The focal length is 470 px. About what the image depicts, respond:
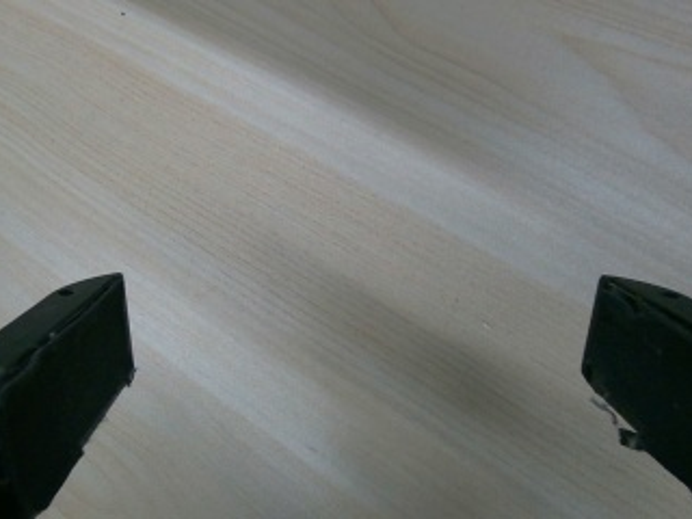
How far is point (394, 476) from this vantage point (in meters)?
0.134

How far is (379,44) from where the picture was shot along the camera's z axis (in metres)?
0.157

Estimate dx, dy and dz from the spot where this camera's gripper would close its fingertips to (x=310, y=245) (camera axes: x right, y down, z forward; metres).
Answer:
(-0.012, -0.011, 0.036)

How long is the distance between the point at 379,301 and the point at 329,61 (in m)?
0.082

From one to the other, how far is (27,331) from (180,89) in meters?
0.124

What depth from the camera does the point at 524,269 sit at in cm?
13.9

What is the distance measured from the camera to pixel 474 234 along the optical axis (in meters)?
0.142

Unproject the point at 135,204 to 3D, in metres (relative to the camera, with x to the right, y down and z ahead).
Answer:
(-0.074, -0.019, 0.160)

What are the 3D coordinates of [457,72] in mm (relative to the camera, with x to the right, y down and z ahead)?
(35, -59, 151)

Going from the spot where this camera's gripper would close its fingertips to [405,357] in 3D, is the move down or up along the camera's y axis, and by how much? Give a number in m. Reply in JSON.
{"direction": "down", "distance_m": 0.022}

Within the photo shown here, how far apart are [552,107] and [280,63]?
0.291ft

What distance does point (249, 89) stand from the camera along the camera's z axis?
161 mm

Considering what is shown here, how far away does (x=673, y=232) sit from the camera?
13.5 cm

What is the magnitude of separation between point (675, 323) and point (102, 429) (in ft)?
0.511

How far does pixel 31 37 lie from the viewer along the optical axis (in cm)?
17.8

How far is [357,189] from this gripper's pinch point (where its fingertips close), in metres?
0.047

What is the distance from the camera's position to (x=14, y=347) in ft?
0.200

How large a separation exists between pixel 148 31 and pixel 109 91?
0.089 ft

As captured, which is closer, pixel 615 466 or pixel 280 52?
pixel 615 466

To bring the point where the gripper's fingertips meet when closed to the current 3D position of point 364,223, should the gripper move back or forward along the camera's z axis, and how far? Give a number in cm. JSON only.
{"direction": "forward", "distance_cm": 3.5}

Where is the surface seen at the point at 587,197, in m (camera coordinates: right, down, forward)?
(0.069, -0.018, 0.139)

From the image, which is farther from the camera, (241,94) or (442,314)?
(241,94)

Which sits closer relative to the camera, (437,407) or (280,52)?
(437,407)

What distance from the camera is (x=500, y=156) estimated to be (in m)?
0.145

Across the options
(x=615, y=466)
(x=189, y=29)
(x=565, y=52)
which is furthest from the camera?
(x=189, y=29)

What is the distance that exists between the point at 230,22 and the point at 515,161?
4.34 inches

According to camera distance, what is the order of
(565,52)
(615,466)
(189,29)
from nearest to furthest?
(615,466) → (565,52) → (189,29)
